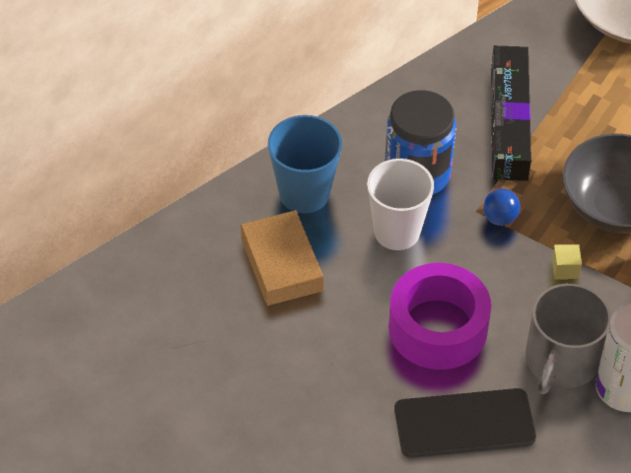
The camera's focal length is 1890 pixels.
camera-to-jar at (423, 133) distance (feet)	7.0
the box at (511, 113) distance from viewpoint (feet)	7.4
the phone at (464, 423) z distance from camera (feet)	6.7
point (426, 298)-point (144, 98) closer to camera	point (426, 298)
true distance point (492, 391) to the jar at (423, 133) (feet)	1.0
